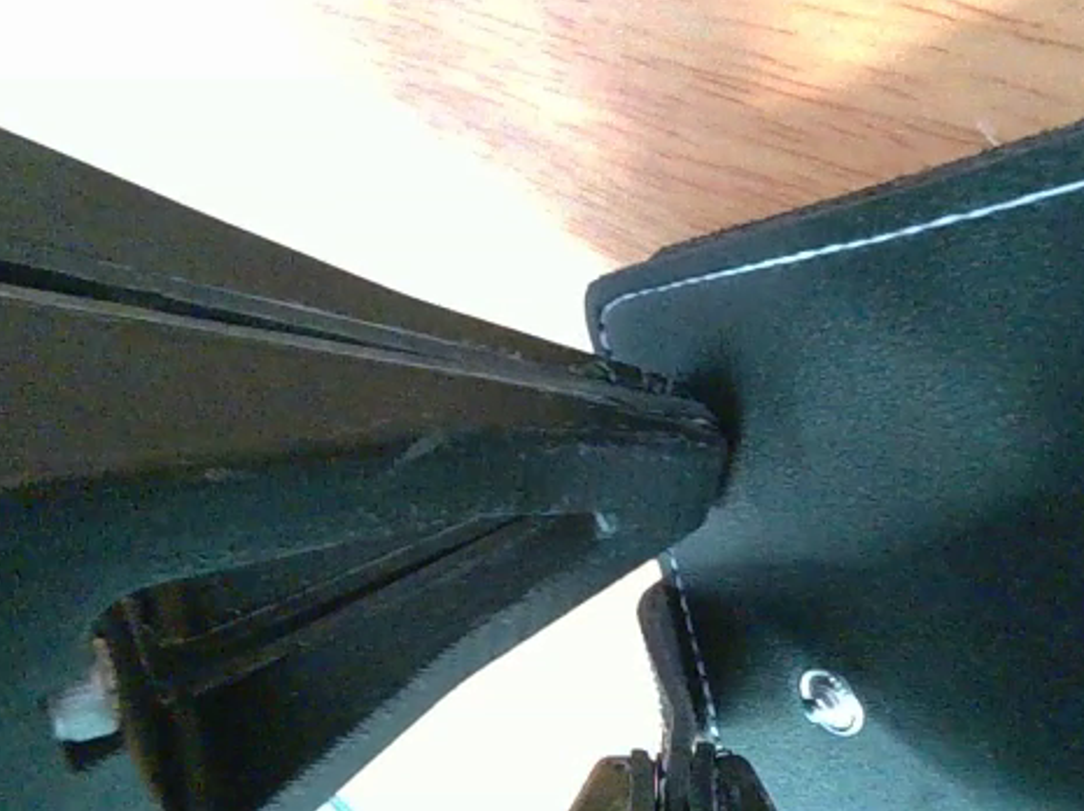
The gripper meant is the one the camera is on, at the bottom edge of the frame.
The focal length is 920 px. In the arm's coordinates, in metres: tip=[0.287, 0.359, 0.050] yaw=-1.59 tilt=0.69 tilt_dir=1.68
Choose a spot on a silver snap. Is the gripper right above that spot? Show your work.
Silver snap: at (828, 704)
Going straight down, the gripper lands at: (783, 693)
Error right in the image ≈ 0.006 m
Error up in the image ≈ 0.001 m
Image right, in the arm's axes = (cos(yaw), sin(yaw)) = (cos(-1.59), sin(-1.59)) = (-0.019, -1.000)
Image up, in the arm's axes = (-sin(yaw), cos(yaw)) = (1.000, -0.019)
Move = error right × image right + error up × image up = 0.006 × (-0.019, -1.000) + 0.001 × (1.000, -0.019) = (0.001, -0.006) m
Goal = tip + move = (0.287, 0.359) + (0.001, -0.006) = (0.288, 0.353) m
Distance to move = √(0.001² + (-0.006)²) = 0.006 m
Lined up (within 0.02 m)? 0.006 < 0.02, so yes
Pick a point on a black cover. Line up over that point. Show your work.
Black cover: at (1047, 497)
Going straight down, the gripper lands at: (783, 693)
Error right in the image ≈ 0.023 m
Error up in the image ≈ 0.036 m
Image right, in the arm's axes = (cos(yaw), sin(yaw)) = (cos(-1.59), sin(-1.59)) = (-0.019, -1.000)
Image up, in the arm's axes = (-sin(yaw), cos(yaw)) = (1.000, -0.019)
Move = error right × image right + error up × image up = 0.023 × (-0.019, -1.000) + 0.036 × (1.000, -0.019) = (0.036, -0.024) m
Goal = tip + move = (0.287, 0.359) + (0.036, -0.024) = (0.323, 0.335) m
Distance to move = √(0.036² + (-0.024)²) = 0.043 m
Lined up already (within 0.02 m)? 0.043 ≥ 0.02, so no
